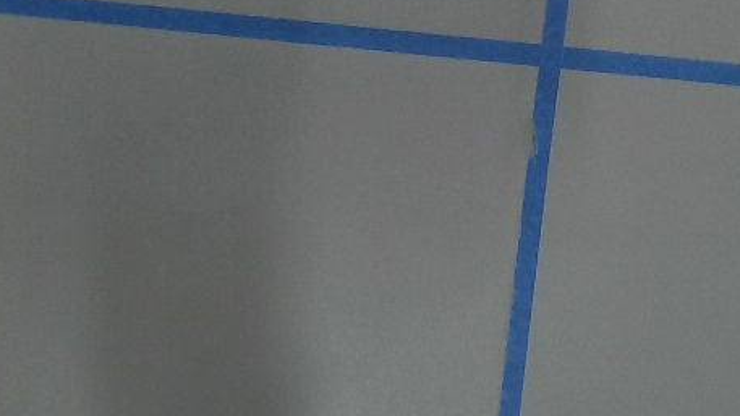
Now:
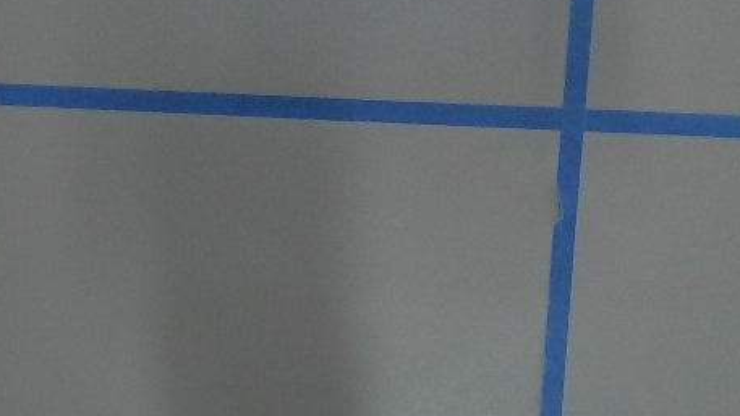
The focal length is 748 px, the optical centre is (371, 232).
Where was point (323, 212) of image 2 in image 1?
[294, 139]
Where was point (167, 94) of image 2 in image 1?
[138, 8]
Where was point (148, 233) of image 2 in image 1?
[110, 153]
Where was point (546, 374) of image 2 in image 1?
[513, 314]
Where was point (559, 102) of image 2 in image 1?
[537, 38]
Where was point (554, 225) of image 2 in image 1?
[528, 163]
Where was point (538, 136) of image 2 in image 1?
[514, 71]
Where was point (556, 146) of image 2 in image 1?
[533, 82]
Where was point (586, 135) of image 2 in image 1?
[563, 72]
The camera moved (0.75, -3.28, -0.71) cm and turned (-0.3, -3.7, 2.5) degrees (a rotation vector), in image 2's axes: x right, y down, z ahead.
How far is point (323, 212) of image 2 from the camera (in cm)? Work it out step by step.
Same point in image 1: (294, 139)
Lens distortion: small
With the camera's turn undone = (294, 139) rotated by (0.3, 3.7, -2.5) degrees = (338, 138)
Shift in y = 138 − 212 = -74 px
Pixels from centre = 138 − 232 = -94 px
Depth = (focal length × move down − pixels from centre × move ahead) ÷ shift = (748 × (-3.28) − (-94) × (-0.71)) ÷ (-74) = (-2453.44 − 66.74) ÷ (-74) = -2520.18 ÷ (-74) = 34.1 cm
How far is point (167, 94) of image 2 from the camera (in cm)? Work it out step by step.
Same point in image 1: (138, 8)
Lens distortion: small
With the camera's turn undone = (138, 8) rotated by (0.3, 3.7, -2.5) degrees = (180, 17)
Shift in y = 17 − 94 = -77 px
Pixels from centre = 17 − 232 = -215 px
Depth = (focal length × move down − pixels from centre × move ahead) ÷ shift = (748 × (-3.28) − (-215) × (-0.71)) ÷ (-77) = (-2453.44 − 152.65) ÷ (-77) = -2606.09 ÷ (-77) = 33.8 cm
